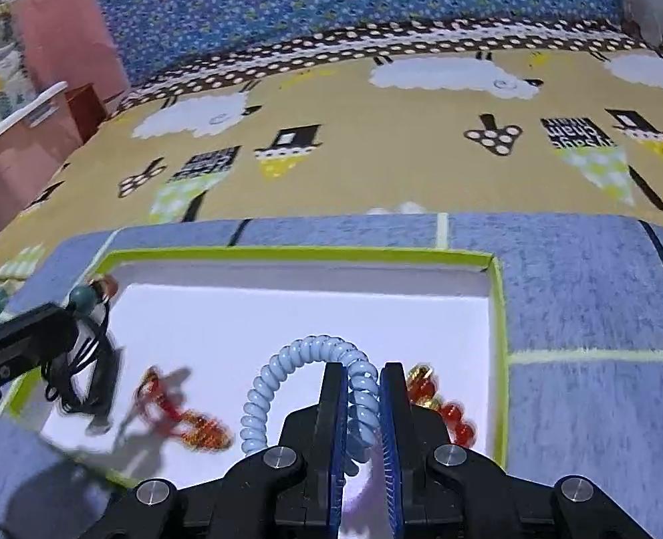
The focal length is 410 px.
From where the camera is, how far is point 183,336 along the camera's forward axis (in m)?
0.255

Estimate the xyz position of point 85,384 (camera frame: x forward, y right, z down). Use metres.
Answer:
(0.240, -0.171, 0.078)

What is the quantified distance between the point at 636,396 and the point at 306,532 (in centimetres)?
18.1

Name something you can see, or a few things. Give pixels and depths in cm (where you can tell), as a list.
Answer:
- green-rimmed tray [498,333]: 18.1 cm
- red bracelet [182,413]
- pale blue spiral band [289,360]
- red beads [445,413]
- teal bead [79,297]: 15.5 cm

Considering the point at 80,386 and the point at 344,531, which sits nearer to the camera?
the point at 344,531

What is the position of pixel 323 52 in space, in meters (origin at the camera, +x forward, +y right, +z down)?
(0.989, -0.030, -0.576)

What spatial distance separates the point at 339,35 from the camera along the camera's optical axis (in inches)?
41.91

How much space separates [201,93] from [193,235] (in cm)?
76.6

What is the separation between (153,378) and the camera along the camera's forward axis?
21.7cm

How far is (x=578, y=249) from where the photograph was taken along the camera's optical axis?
23.5 centimetres

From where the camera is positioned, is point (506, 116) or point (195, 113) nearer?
point (506, 116)

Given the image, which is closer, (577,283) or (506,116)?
(577,283)

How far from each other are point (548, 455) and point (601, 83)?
77.1 cm

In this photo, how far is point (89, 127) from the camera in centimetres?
111.5

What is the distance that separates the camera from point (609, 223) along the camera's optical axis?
0.244 meters

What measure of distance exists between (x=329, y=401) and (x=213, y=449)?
125mm

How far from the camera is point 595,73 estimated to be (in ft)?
2.166

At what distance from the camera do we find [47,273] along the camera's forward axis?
36.1 centimetres
